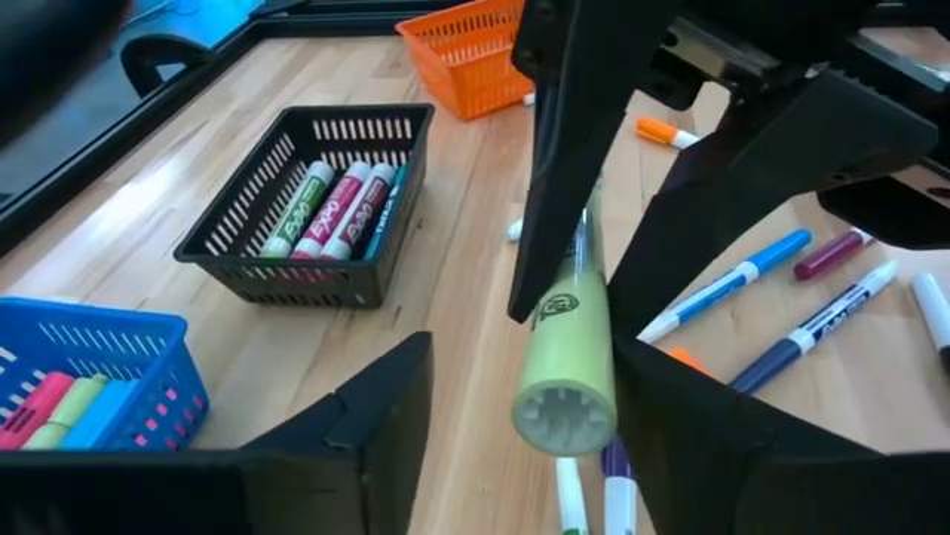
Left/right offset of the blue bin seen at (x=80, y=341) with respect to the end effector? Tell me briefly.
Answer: Around 20.7 cm to the left.
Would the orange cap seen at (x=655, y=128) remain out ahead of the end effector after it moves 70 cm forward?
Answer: No
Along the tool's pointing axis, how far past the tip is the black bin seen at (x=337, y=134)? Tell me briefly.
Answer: That'd be 26.5 cm.
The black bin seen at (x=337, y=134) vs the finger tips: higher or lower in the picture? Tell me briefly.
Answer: The black bin seen at (x=337, y=134) is higher in the picture.
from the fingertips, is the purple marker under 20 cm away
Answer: Yes
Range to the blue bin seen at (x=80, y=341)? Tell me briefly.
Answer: Roughly 23.5 cm.
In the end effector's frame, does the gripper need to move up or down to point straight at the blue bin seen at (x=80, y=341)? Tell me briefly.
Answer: Shift down.
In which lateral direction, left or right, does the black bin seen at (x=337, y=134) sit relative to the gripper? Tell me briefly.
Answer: I'd say left.
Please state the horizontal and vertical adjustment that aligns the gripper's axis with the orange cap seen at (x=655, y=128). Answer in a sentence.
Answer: Move 12.2 cm to the right and 3.4 cm up to align with the orange cap seen at (x=655, y=128).
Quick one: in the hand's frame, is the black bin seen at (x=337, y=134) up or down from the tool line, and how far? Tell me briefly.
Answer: Roughly 3.0 cm up.
